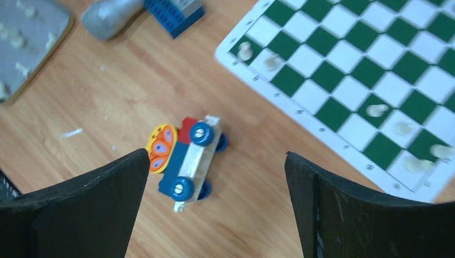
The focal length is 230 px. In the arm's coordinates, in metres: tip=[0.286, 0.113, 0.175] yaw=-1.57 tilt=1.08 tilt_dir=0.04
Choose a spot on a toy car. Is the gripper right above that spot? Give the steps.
Toy car: pixel (182, 150)
Where the gripper would land: (230, 164)
Offset right in the image ~ -0.054 m
Offset up in the image ~ 0.016 m
Image right, in the arm's axes = (cos(yaw), sin(yaw)) = (cos(-1.57), sin(-1.57)) = (0.001, -1.000)
Image up, in the arm's axes = (-sin(yaw), cos(yaw)) = (1.000, 0.001)
Move = offset right * image right + offset up * image up = -0.054 * (0.001, -1.000) + 0.016 * (1.000, 0.001) = (0.016, 0.054) m
New position = tip + move = (0.286, 0.113) + (0.016, 0.054) = (0.302, 0.167) m
Distance to move = sqrt(0.016**2 + 0.054**2) = 0.056 m
Lined up (within 0.02 m)? 0.056 >= 0.02, so no
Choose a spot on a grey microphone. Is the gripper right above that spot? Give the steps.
Grey microphone: pixel (104, 18)
Where the gripper would land: (230, 164)
Offset right in the image ~ -0.172 m
Offset up in the image ~ 0.200 m
Image right, in the arm's axes = (cos(yaw), sin(yaw)) = (cos(-1.57), sin(-1.57)) = (0.001, -1.000)
Image up, in the arm's axes = (-sin(yaw), cos(yaw)) = (1.000, 0.001)
Move = offset right * image right + offset up * image up = -0.172 * (0.001, -1.000) + 0.200 * (1.000, 0.001) = (0.200, 0.172) m
New position = tip + move = (0.286, 0.113) + (0.200, 0.172) = (0.486, 0.285) m
Distance to move = sqrt(0.200**2 + 0.172**2) = 0.264 m
Lined up (within 0.02 m)? 0.264 >= 0.02, so no
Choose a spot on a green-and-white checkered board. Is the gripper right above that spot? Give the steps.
Green-and-white checkered board: pixel (365, 51)
Where the gripper would land: (230, 164)
Offset right in the image ~ 0.185 m
Offset up in the image ~ 0.150 m
Image right, in the arm's axes = (cos(yaw), sin(yaw)) = (cos(-1.57), sin(-1.57)) = (0.001, -1.000)
Image up, in the arm's axes = (-sin(yaw), cos(yaw)) = (1.000, 0.001)
Move = offset right * image right + offset up * image up = 0.185 * (0.001, -1.000) + 0.150 * (1.000, 0.001) = (0.150, -0.185) m
New position = tip + move = (0.286, 0.113) + (0.150, -0.185) = (0.436, -0.072) m
Distance to move = sqrt(0.150**2 + (-0.185)**2) = 0.238 m
Lined up (within 0.02 m)? 0.238 >= 0.02, so no
